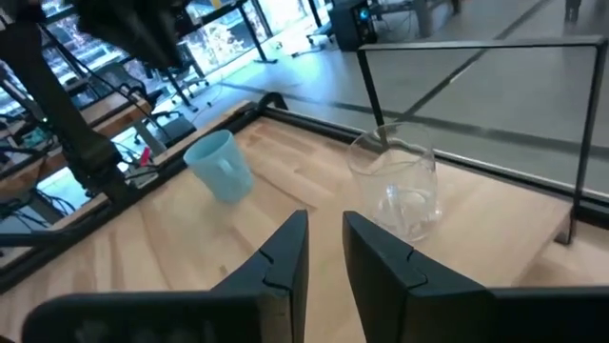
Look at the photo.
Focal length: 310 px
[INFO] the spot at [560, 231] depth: 264 mm
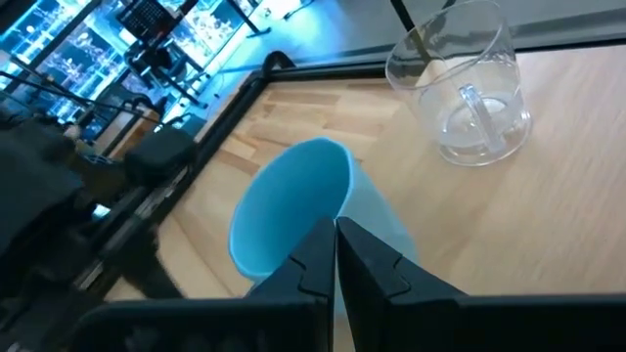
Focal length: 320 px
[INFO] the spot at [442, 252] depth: 208 mm
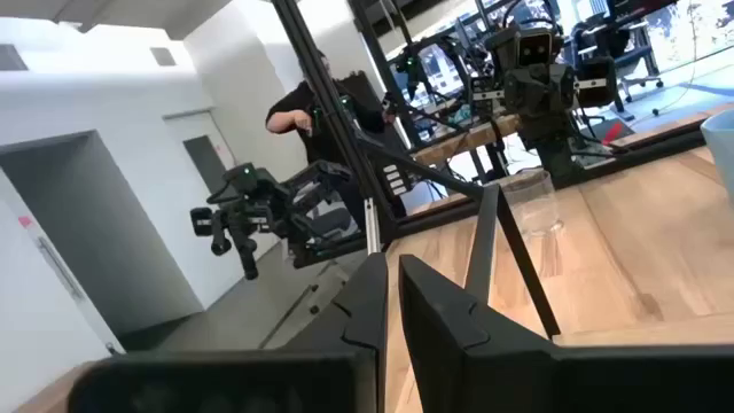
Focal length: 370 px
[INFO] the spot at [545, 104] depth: 511 mm
